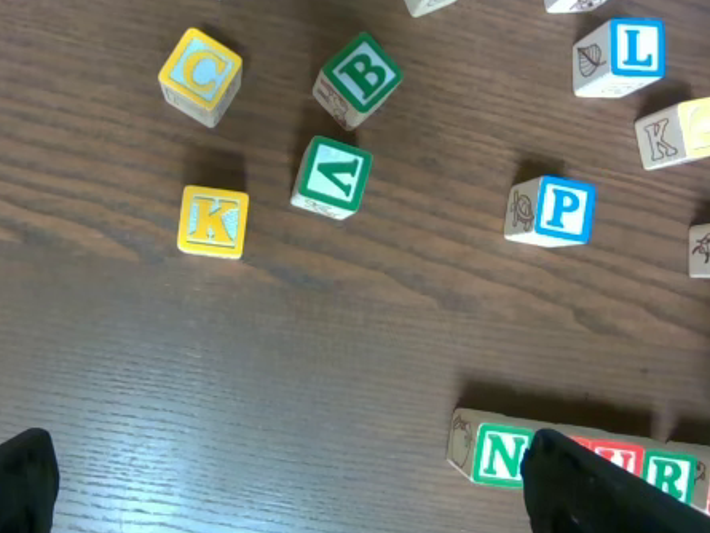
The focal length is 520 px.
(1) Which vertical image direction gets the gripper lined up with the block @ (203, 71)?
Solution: up
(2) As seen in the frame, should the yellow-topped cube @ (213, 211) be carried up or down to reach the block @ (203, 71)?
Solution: up
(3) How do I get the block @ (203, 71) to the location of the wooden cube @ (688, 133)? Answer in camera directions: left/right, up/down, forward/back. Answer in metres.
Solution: right by 0.248 meters, then down by 0.021 meters, then forward by 0.026 meters
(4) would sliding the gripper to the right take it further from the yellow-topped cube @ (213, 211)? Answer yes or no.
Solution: yes
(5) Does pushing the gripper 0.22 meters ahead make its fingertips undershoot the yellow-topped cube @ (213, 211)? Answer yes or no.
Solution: no
